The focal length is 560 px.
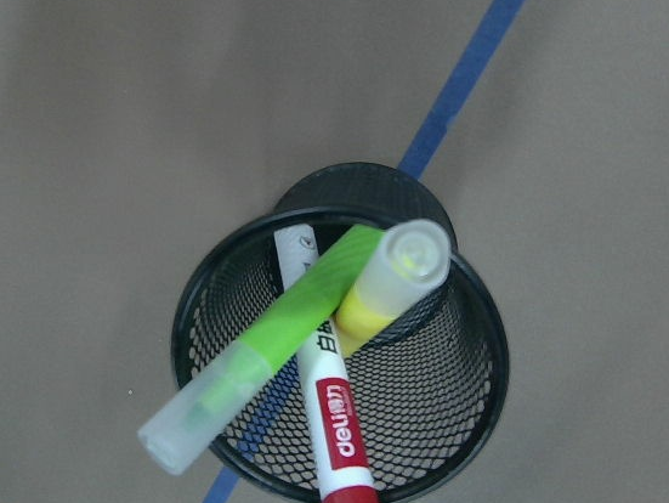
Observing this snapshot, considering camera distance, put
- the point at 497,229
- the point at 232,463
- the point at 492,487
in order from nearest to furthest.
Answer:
1. the point at 232,463
2. the point at 497,229
3. the point at 492,487

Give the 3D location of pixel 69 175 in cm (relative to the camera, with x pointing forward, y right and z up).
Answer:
(24.4, -11.5, 3.3)

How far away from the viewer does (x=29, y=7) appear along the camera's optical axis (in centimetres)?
22.6

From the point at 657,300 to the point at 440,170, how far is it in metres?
0.10

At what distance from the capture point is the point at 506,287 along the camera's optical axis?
0.781 ft

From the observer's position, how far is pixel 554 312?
0.24 metres

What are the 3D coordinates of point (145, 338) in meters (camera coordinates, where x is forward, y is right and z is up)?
(0.264, -0.089, -0.041)

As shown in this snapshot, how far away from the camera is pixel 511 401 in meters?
0.25

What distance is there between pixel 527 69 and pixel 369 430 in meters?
0.14

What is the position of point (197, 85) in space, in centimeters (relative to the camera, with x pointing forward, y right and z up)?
(22.7, -5.6, 6.7)

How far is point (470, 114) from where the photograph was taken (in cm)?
21.9

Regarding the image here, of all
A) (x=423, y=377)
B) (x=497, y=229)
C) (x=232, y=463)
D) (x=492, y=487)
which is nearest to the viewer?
(x=232, y=463)

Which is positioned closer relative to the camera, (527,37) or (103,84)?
(527,37)

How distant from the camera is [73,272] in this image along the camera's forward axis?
0.26m

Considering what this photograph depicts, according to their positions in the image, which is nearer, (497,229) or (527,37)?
(527,37)

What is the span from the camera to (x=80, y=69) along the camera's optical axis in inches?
9.08

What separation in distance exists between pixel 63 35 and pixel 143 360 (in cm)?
14.6

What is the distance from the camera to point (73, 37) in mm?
227

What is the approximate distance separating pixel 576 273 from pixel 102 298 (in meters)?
0.21

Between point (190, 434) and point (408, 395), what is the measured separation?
8.8 centimetres

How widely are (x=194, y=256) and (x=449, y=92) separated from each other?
0.13m

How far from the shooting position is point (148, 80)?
22.9 centimetres

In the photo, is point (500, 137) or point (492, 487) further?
point (492, 487)
